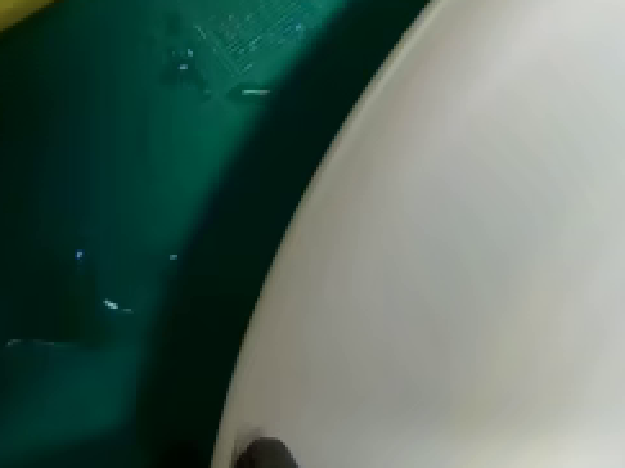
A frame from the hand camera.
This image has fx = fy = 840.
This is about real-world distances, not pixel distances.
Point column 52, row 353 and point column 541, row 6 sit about 72mm from each other.
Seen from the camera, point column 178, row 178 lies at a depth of 97mm.
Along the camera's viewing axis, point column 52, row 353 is 96mm out.
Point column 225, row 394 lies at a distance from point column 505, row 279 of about 38mm.
